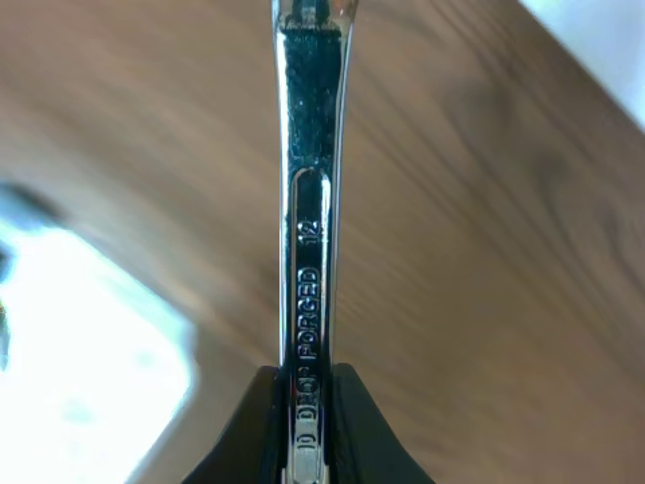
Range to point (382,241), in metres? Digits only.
0.342
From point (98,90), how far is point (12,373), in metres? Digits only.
0.216
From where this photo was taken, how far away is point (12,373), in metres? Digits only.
0.307
